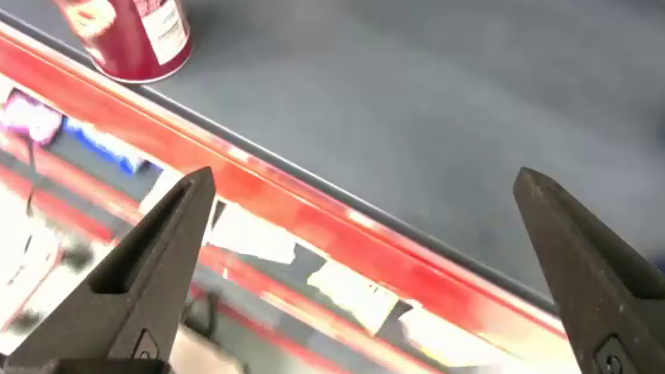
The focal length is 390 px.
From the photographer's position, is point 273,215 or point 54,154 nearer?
point 273,215

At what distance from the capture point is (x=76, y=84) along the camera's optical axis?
0.27m

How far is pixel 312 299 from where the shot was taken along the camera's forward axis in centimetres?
61.8

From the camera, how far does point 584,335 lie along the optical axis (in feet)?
0.29

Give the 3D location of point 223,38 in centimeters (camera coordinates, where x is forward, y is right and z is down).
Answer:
(28.5, -7.8, -10.7)

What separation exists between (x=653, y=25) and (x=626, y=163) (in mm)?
157

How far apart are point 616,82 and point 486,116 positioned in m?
0.12

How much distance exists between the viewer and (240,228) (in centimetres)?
63.8

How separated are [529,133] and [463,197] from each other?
0.257ft

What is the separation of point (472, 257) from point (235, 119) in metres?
0.17

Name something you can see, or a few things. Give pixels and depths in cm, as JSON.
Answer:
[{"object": "maroon can", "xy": [126, 24], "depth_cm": 21.1}, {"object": "red shelf lip", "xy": [309, 219], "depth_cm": 24.6}]

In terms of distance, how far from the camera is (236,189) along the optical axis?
0.842 ft

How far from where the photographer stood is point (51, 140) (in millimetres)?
681

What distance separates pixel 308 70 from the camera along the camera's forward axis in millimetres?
280

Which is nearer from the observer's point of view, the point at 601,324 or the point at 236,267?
the point at 601,324

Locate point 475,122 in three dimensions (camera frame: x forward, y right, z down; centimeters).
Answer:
(27.7, 10.1, -4.5)

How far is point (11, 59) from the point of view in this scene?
0.28m

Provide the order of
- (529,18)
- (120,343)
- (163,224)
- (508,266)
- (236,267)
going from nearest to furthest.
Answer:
(120,343) < (163,224) < (508,266) < (529,18) < (236,267)
